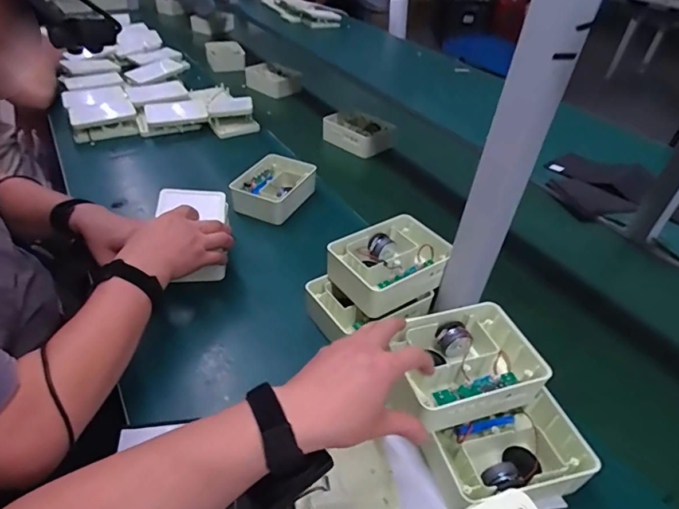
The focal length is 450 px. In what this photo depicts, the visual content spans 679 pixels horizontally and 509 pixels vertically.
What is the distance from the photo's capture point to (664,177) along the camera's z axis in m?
0.738

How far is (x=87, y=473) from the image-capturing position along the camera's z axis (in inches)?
11.92

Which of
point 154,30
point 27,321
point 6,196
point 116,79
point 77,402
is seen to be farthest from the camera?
point 154,30

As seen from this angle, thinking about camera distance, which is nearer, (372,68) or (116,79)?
(116,79)

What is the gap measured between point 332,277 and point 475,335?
191mm

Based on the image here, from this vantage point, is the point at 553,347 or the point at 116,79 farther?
the point at 116,79

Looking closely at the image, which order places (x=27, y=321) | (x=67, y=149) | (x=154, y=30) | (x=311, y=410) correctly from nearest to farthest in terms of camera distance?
(x=311, y=410), (x=27, y=321), (x=67, y=149), (x=154, y=30)

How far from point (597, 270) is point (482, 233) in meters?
0.454

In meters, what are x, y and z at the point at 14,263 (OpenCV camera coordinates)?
(-0.425, 0.011, 0.562)

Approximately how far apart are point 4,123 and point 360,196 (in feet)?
3.214

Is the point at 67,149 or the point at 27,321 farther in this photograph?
the point at 67,149

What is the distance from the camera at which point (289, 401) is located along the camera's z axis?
1.089 feet

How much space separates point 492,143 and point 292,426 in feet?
1.107

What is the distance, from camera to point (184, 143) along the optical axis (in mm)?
1013

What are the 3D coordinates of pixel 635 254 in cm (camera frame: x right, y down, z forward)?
(51.4, 0.1, 82.3)

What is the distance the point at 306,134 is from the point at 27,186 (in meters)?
0.596

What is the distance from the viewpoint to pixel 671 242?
2.861 feet

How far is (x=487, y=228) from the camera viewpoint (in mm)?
520

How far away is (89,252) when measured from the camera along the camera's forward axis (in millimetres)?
662

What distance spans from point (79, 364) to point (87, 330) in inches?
1.38

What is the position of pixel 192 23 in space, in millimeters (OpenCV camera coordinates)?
(-548, -855, 1666)

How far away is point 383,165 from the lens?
1.032m

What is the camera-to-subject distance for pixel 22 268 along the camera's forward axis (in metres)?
0.572
